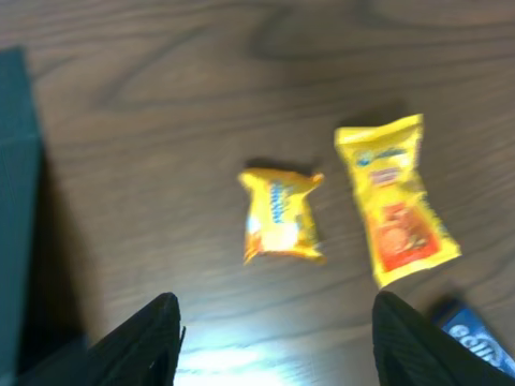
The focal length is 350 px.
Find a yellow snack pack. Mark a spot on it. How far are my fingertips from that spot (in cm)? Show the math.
Where the fingertips would meet: at (271, 319), depth ≈ 9.5 cm
Yellow snack pack: at (412, 246), depth ≈ 26.7 cm
Forward = object depth - fingertip depth = 26.7 - 9.5 = 17.2 cm
Right of the fingertips ≈ 10.8 cm
Down from the fingertips ≈ 0.7 cm
Total distance = √(forward² + right² + down²) = √(17.2² + 10.8² + 0.7²) = 20.3 cm
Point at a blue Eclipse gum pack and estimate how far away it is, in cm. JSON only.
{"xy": [460, 322], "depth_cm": 26.7}
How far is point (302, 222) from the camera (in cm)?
26.3
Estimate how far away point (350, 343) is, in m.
0.285
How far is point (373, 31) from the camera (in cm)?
29.4
